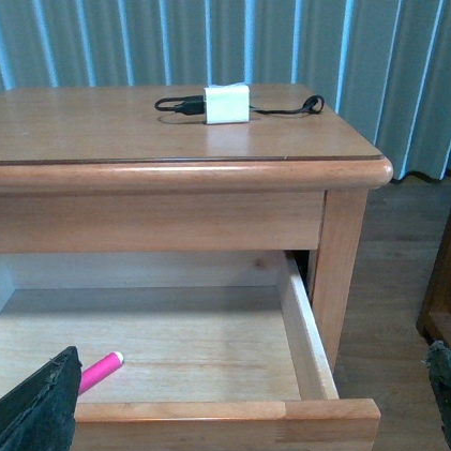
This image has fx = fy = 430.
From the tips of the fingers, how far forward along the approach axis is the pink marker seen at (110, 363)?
24.8 cm.
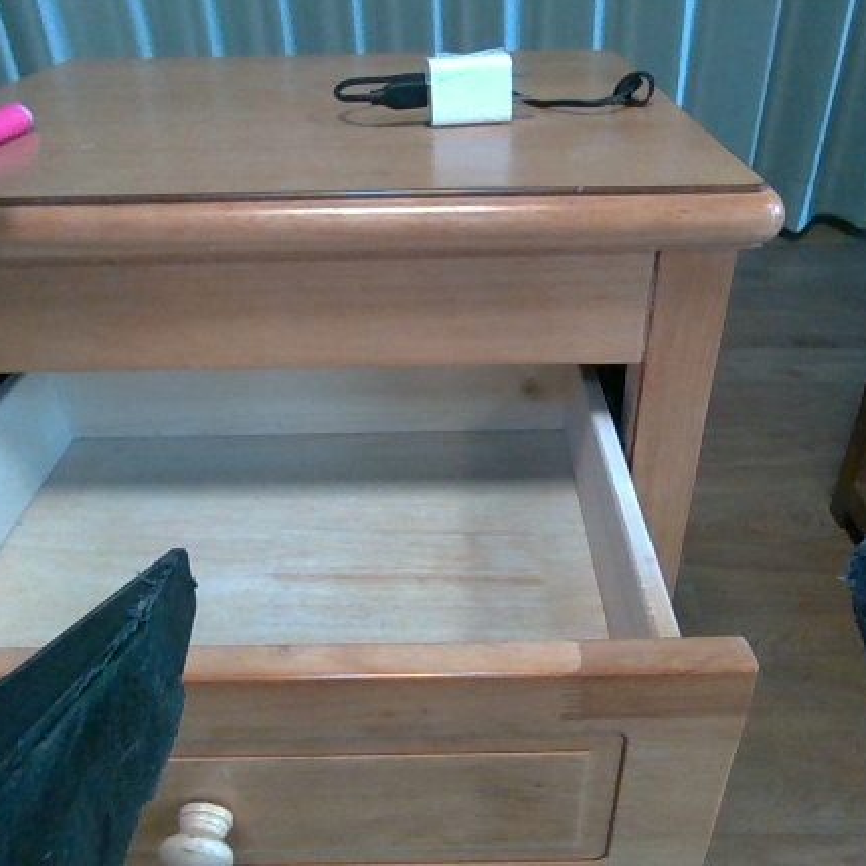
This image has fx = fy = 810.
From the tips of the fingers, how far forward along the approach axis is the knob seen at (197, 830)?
8.6 cm.
